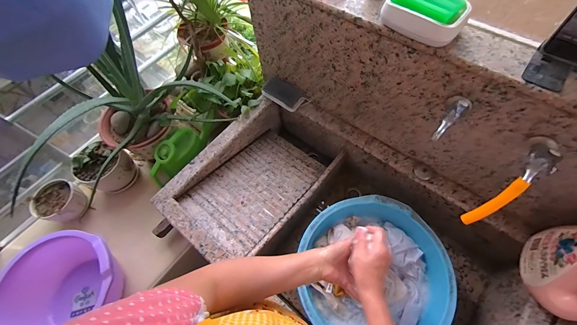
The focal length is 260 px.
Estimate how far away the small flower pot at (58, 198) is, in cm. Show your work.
Edges: (30, 200), (88, 200)
Actual span ≈ 20.6 cm
Span in pixels = 88 − 30 = 58 px
Depth = focal length × actual span / span in pixels = 260 × 20.6 / 58 = 92.3 cm
